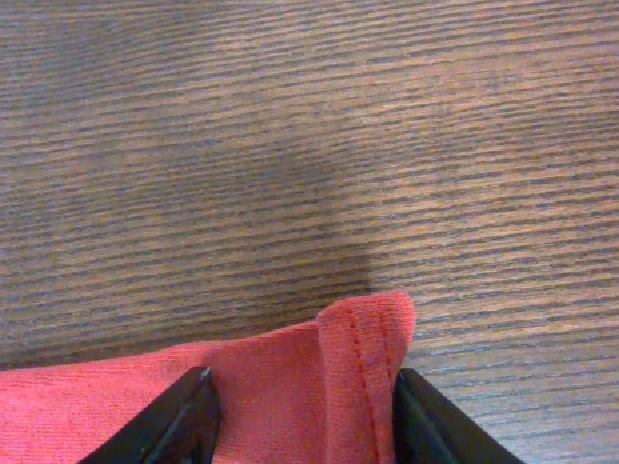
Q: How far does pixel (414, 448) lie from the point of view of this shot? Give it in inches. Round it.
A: 3 inches
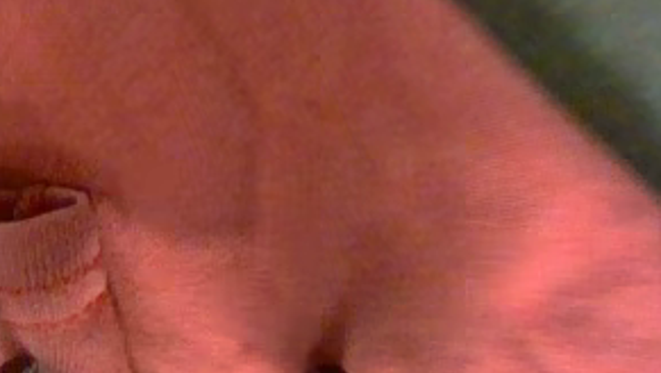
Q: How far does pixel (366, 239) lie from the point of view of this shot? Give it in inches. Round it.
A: 4 inches
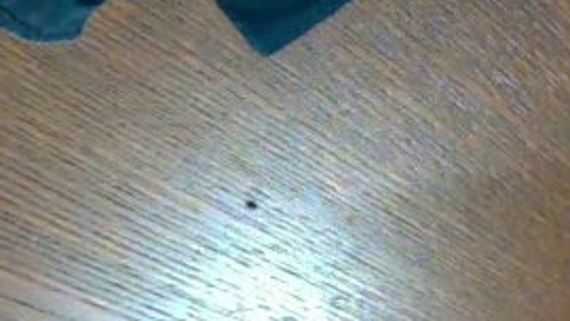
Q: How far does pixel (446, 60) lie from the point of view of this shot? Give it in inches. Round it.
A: 6 inches
